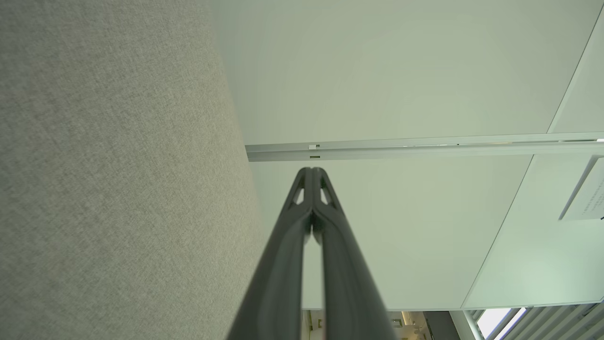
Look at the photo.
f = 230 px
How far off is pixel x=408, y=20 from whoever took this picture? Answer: ~54.4 cm.
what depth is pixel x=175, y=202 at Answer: ~21.8 cm.
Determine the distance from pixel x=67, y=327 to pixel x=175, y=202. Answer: ~11.3 cm.
